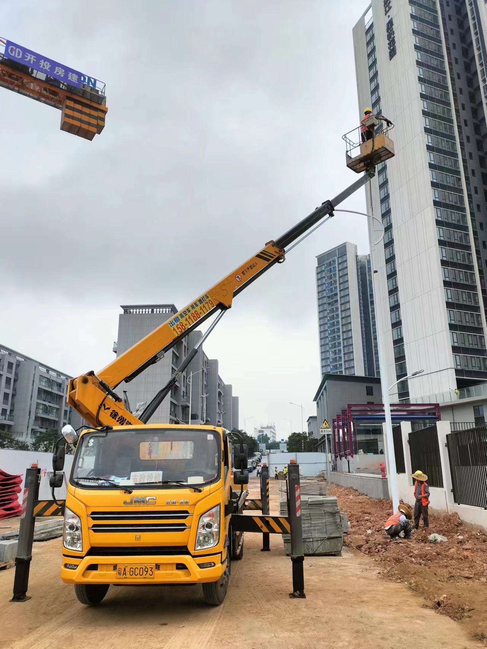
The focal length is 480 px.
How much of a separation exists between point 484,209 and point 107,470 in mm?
68140

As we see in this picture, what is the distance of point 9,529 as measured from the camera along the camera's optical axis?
1329 centimetres

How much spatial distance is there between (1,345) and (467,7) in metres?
87.2

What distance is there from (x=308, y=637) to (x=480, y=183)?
230 ft

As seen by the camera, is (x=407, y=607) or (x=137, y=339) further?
(x=137, y=339)

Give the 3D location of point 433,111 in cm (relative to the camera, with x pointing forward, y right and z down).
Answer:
(5972, 2376, -2667)

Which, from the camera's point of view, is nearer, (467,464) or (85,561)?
(85,561)

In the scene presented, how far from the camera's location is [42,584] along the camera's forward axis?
7.63 meters

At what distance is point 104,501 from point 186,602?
2.05 meters

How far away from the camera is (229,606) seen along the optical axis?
627 centimetres

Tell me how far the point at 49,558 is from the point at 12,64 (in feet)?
74.8

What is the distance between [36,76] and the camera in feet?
77.0

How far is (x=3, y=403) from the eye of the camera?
7675cm

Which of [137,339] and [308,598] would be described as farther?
[137,339]

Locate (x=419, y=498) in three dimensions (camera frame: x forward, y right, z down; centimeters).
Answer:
(1161, 429, 423)

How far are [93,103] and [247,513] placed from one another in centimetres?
2036

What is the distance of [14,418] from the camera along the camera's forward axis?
257 feet

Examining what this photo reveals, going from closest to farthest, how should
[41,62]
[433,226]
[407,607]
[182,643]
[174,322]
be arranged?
1. [182,643]
2. [407,607]
3. [174,322]
4. [41,62]
5. [433,226]

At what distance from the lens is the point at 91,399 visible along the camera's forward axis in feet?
28.2

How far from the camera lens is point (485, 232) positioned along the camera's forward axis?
61.4 metres

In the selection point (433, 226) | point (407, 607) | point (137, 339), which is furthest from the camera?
point (137, 339)

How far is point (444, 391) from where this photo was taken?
51344mm

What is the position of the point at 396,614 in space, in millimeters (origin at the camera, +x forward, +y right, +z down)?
(5863, 1879, 3573)
